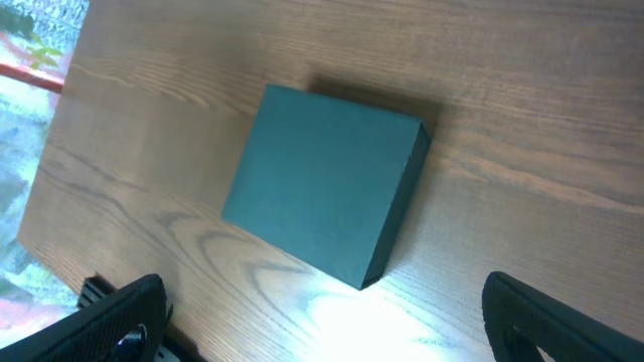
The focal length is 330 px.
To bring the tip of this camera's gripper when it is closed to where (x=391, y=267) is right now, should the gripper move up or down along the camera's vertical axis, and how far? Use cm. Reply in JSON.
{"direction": "down", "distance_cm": 7.3}

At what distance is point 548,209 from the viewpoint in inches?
13.12

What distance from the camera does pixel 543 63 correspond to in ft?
1.154

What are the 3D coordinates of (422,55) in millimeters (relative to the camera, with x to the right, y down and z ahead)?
(131, -157, 413)

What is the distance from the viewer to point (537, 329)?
71mm

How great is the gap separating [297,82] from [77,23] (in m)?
0.708

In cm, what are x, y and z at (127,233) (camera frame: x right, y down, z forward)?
(-36.9, 10.5, 62.5)

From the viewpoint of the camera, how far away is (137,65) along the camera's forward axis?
0.678m

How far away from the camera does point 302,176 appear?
37.2cm

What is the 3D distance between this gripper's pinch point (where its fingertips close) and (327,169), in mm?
268

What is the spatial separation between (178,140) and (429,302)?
0.489 m

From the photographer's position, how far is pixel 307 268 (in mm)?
446

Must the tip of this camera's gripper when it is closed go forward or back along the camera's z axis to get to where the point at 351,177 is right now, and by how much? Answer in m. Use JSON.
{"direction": "forward", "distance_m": 0.251}

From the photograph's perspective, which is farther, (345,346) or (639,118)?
(345,346)

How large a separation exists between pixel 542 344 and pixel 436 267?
325 mm

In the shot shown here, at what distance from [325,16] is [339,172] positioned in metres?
0.271

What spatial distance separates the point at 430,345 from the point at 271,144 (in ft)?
0.971

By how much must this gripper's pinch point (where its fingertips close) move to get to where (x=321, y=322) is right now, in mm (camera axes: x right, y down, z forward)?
(4, 153, 333)

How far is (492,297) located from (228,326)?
48.2 cm

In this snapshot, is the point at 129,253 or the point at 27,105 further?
the point at 27,105

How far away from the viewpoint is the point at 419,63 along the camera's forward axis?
16.26 inches

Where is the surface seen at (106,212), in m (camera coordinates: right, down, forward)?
(-0.435, 0.068, 0.663)

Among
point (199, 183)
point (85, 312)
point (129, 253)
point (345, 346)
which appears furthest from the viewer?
point (129, 253)

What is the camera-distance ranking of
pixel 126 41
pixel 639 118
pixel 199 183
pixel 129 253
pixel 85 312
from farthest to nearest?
pixel 126 41 → pixel 129 253 → pixel 199 183 → pixel 639 118 → pixel 85 312

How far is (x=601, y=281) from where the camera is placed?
308 mm

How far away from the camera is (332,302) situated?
1.392ft

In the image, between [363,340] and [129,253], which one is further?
[129,253]
